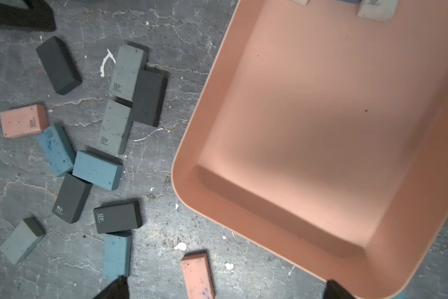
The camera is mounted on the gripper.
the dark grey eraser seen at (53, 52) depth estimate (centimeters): 19.1
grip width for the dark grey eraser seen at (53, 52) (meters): 0.028
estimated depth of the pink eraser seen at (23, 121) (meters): 0.199
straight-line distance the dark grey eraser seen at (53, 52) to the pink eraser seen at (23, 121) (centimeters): 7.2
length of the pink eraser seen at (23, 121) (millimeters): 47
